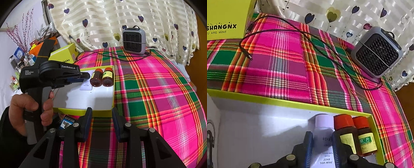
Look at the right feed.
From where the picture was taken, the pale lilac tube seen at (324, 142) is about 4.5 in away.
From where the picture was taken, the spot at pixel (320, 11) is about 16.6 in away.
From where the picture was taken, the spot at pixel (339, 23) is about 19.4 in away.
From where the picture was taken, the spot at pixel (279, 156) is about 4.0 in away.
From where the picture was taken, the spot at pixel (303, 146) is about 3.4 in away.
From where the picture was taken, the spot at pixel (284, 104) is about 4.6 in away.
